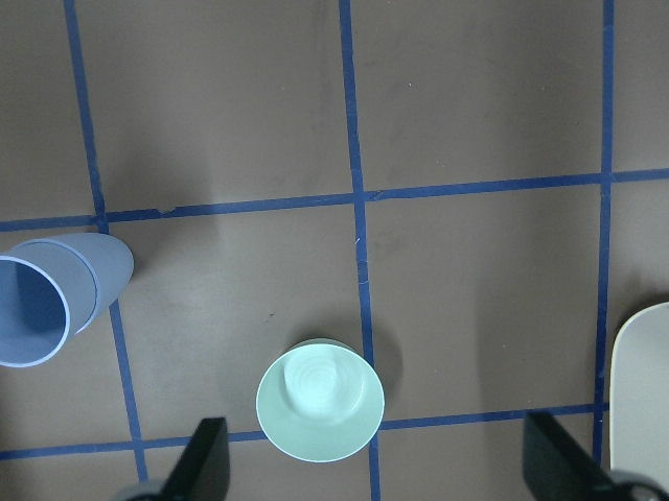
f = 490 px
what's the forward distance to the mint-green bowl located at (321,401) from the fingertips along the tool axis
Something like 12.7 inches.

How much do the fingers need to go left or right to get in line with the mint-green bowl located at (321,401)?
1.1 inches left, roughly.

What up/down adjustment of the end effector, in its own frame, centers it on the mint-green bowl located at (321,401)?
It's 5.2 inches down in the gripper's frame.

